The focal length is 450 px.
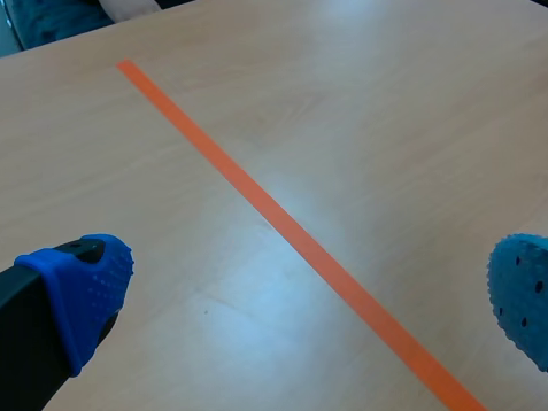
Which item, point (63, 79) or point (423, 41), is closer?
point (63, 79)

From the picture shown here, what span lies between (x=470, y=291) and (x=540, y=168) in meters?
0.176

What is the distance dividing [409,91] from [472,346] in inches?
11.97

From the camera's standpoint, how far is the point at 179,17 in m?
0.606

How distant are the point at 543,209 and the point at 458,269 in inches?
4.54

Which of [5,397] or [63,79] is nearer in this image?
[5,397]

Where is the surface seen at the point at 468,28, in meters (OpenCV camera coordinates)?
(0.259, -0.236, 0.613)

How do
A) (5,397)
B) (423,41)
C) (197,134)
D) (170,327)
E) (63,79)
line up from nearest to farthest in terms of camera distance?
(5,397) → (170,327) → (197,134) → (63,79) → (423,41)

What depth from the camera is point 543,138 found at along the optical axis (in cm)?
47.0

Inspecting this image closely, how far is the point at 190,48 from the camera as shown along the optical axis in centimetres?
55.8

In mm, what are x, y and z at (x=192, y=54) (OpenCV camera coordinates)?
(-97, -180, 550)

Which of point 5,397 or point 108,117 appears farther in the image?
point 108,117

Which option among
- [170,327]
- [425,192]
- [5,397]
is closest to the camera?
[5,397]

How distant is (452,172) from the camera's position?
43.2 cm

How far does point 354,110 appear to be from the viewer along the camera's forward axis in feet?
1.603

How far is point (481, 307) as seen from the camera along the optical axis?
337 mm

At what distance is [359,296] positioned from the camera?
1.115ft

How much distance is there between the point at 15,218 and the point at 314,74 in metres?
0.346

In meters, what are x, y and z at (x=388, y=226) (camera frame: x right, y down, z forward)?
(0.098, 0.018, 0.386)

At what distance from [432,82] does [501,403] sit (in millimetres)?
366

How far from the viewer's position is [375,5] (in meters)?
0.644

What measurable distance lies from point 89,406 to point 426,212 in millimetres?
305

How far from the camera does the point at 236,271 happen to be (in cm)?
35.2
